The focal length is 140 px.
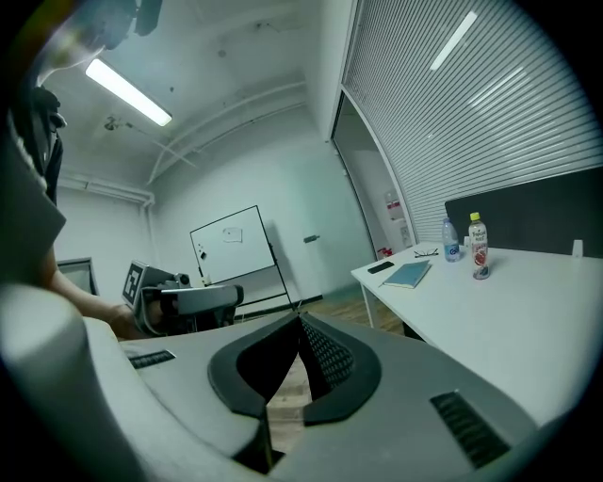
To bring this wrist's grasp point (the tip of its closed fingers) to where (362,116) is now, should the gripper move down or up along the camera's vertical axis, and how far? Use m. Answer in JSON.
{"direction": "up", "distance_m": 1.136}

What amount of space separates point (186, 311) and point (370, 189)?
249.5cm

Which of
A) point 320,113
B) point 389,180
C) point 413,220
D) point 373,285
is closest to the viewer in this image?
point 373,285

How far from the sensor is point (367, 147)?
213.2 centimetres

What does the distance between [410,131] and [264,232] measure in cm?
183.5

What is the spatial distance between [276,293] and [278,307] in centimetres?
27.6

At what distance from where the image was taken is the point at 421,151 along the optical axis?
0.618 meters

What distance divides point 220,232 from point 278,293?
1.253 m

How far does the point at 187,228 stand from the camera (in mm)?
2277

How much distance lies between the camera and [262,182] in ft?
7.134

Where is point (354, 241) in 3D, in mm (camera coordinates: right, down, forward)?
(727, 31, 1893)

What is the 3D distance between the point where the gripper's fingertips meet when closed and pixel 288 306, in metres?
2.301

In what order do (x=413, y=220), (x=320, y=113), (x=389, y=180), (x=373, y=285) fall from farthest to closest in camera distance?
(x=389, y=180), (x=320, y=113), (x=413, y=220), (x=373, y=285)

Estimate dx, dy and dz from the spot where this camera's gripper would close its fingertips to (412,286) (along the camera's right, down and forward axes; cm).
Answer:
(41.7, 12.4, 33.2)

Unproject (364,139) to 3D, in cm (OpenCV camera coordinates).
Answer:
(111.9, -179.3, 213.9)

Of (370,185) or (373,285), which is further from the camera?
(370,185)

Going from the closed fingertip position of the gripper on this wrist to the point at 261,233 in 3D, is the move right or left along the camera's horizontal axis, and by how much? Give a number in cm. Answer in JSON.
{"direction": "left", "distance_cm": 54.5}

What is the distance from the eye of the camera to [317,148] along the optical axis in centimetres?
190.8

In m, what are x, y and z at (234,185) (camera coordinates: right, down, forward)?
(-1.149, -0.906, 2.200)

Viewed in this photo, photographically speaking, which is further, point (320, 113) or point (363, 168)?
point (363, 168)

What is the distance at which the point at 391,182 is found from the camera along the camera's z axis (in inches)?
81.83

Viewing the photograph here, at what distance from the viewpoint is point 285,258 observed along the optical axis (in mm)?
2196

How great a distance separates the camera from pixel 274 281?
210.2cm

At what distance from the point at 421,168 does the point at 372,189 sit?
1515mm

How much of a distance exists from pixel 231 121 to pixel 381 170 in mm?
2712

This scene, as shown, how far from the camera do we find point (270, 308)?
2.174 meters

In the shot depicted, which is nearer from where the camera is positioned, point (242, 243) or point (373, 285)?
point (373, 285)
